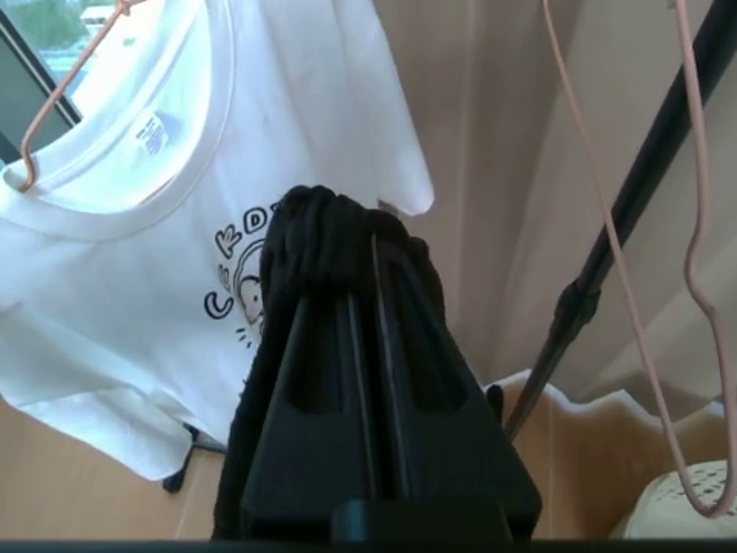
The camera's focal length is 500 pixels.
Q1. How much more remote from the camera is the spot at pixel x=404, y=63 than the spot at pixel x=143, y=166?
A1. 18.3 cm

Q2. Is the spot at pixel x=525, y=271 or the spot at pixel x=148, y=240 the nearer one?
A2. The spot at pixel x=148, y=240

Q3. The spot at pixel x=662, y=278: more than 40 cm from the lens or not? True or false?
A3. True

